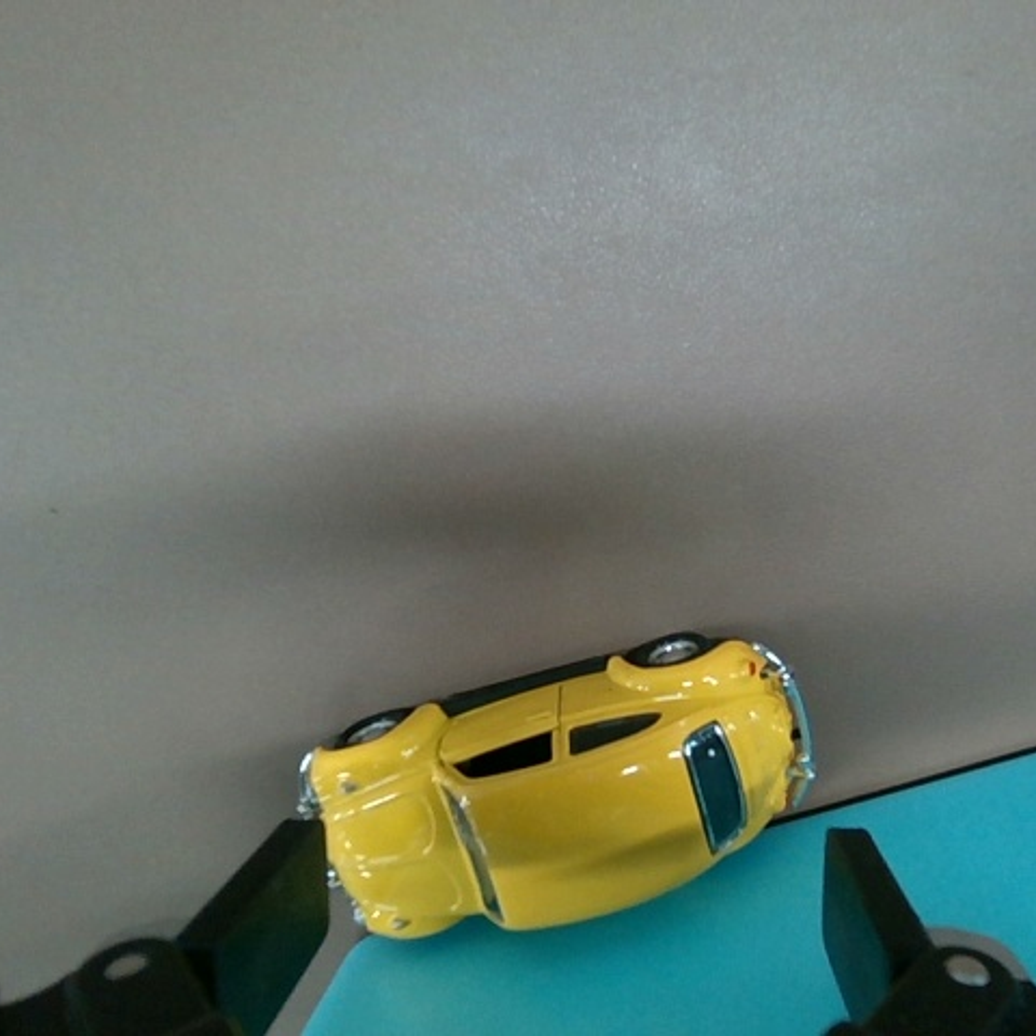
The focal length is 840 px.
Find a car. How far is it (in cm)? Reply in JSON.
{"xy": [568, 803], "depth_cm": 16.0}
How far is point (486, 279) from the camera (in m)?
0.17
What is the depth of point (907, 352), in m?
0.18
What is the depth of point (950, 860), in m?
0.17
